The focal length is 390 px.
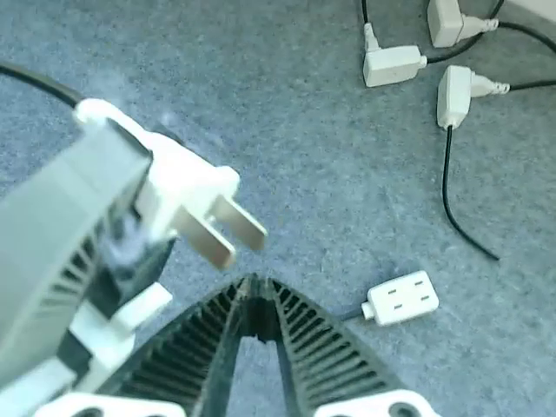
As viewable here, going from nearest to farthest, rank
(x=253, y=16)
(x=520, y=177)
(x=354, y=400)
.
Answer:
1. (x=354, y=400)
2. (x=520, y=177)
3. (x=253, y=16)

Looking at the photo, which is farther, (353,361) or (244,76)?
(244,76)

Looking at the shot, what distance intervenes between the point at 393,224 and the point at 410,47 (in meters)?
0.165

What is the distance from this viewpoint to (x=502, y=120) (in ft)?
1.200

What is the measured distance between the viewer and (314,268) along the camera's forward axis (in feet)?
1.111

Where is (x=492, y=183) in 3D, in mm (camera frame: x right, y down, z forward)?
(181, -22, 349)

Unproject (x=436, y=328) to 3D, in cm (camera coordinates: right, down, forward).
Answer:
(12.0, 9.7, 31.9)

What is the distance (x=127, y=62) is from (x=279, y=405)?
1.180 feet

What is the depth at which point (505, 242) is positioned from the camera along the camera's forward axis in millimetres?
334

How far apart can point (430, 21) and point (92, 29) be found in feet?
1.161

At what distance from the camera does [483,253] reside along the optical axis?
33.3 cm

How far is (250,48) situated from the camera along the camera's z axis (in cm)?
40.5

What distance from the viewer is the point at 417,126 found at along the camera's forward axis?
370mm

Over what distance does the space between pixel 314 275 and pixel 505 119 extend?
0.230 metres

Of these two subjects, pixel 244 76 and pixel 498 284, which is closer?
pixel 498 284

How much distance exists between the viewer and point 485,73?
1.247ft

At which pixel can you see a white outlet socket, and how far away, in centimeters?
[400,298], 30.6 centimeters

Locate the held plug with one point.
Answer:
(187, 195)

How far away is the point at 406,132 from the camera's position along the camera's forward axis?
0.369 m
